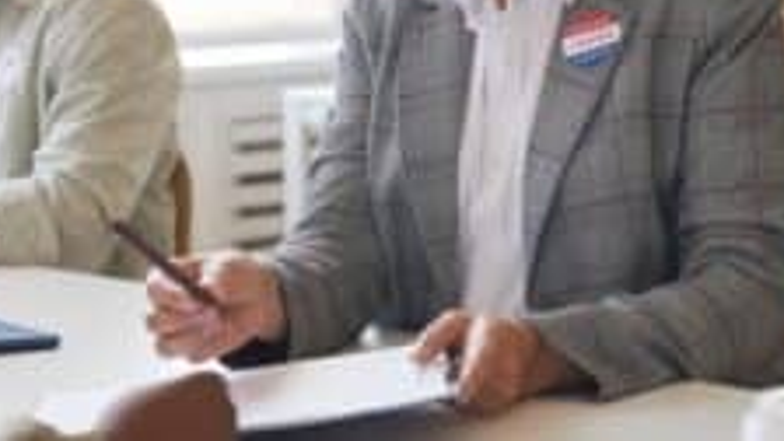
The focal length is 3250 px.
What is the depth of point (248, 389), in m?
2.159
